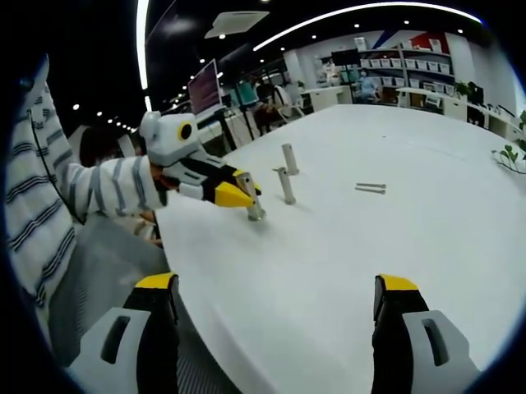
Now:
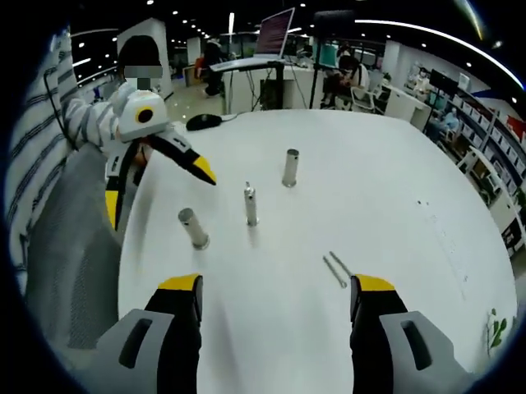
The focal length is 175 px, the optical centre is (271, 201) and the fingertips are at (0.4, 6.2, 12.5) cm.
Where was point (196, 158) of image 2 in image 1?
[234, 171]
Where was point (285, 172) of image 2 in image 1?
[287, 163]
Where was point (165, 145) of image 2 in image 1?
[200, 166]
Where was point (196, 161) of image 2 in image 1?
[234, 173]
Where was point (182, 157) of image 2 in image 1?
[220, 173]
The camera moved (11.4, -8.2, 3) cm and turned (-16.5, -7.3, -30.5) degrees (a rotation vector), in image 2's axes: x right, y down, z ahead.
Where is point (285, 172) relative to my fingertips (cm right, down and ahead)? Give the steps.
Match in image 1: (287, 163)
Lens distortion: small
Corrected for the turn = (287, 163) rotated by (16.5, 7.3, 30.5) degrees = (346, 128)
Parallax in x = 346 − 285 = 61 px
Pixels from centre = 346 − 271 = 75 px
Depth = (focal length × move right − pixels from centre × move ahead) / parallax = (175 × 11.4 − 75 × 3) / 61 = (1995 − 225) / 61 = 1770 / 61 = 29.0 cm
Right of the camera ≈ 2.5 cm
Down from the camera ≈ -4.8 cm
From the fingertips = (right, down, depth) − fingertips = (2.5, -4.8, 29.0) − (0.4, 6.2, 12.5) = (2.1, -11.0, 16.5) cm
Between the fingers? no
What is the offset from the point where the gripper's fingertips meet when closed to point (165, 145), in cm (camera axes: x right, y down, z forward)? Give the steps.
Match in image 1: (200, 166)
Lens distortion: too large to triangulate
Depth by eye ≈ 22.0 cm
Right of the camera ≈ -15.9 cm
Down from the camera ≈ -8.4 cm
From the fingertips = (right, down, depth) − fingertips = (-15.9, -8.4, 22.0) − (0.4, 6.2, 12.5) = (-16.3, -14.6, 9.5) cm
Between the fingers? no
